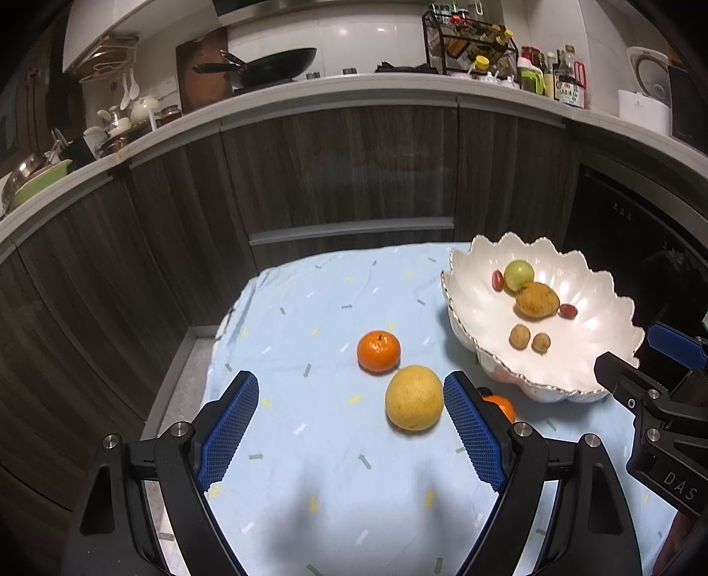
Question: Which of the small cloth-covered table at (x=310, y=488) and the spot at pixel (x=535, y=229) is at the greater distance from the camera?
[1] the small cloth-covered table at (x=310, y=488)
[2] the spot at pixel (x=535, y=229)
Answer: 2

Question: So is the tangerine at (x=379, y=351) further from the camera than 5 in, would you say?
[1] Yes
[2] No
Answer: 1

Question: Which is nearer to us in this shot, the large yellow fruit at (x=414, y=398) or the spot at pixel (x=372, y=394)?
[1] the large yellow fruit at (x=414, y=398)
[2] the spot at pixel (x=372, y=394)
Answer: 1

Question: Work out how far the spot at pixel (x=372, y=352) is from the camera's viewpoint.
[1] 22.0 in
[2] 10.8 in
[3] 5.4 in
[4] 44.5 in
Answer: 2

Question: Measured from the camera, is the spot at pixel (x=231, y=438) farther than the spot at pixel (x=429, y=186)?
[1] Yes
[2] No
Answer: 2

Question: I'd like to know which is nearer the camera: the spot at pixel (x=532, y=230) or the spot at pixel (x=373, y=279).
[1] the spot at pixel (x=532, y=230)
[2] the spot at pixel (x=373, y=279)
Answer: 2

